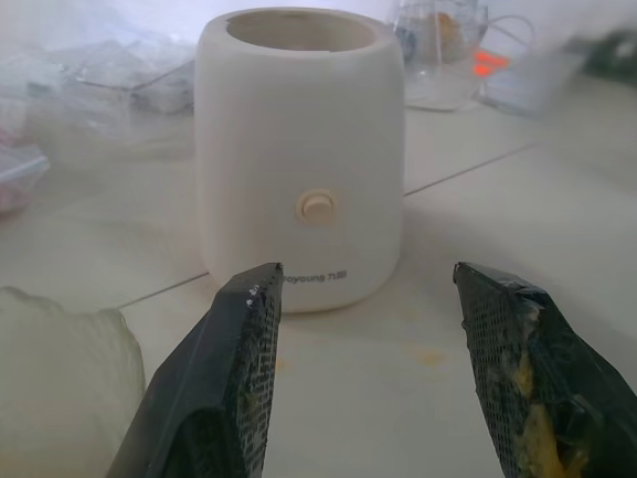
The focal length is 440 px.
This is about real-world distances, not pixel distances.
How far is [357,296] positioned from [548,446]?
7.64 inches

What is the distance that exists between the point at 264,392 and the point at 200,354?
17mm

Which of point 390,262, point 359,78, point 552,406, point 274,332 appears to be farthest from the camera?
point 390,262

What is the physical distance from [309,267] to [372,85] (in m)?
0.099

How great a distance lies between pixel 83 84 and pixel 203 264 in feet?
0.929

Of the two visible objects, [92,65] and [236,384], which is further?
[92,65]

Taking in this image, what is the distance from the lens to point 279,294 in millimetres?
96

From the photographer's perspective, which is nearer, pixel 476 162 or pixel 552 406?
pixel 552 406

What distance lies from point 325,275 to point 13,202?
252 mm

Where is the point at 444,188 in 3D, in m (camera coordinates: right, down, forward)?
(0.111, -0.045, 0.382)

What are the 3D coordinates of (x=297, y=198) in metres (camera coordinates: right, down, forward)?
(-0.011, -0.020, 0.218)

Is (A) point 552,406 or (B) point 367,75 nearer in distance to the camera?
(A) point 552,406

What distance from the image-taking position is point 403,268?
0.293 metres

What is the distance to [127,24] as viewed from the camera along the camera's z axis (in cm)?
48.9

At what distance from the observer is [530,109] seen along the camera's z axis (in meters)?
0.517

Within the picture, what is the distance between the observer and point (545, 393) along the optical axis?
62 mm

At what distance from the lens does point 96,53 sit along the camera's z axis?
0.475m

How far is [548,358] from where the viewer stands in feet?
0.207

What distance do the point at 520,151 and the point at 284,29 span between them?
0.308 metres

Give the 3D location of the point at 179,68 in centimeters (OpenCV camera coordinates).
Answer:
(-15.8, -19.4, 49.5)

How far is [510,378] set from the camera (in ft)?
0.236

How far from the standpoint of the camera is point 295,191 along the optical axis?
217mm

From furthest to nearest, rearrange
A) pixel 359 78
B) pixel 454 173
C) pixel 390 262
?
pixel 454 173, pixel 390 262, pixel 359 78
